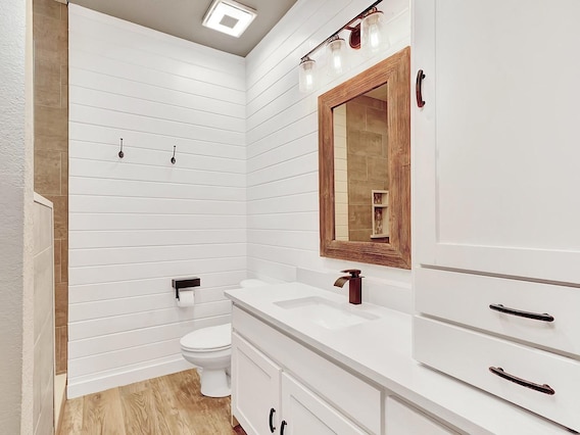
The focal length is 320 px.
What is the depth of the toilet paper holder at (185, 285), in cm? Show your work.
Edges: (171, 284), (200, 284)
Actual span ≈ 23.9 cm
Span in pixels = 200 − 171 = 29 px
Distance from the camera = focal length × actual span / span in pixels = 320 × 23.9 / 29 = 263.7 cm
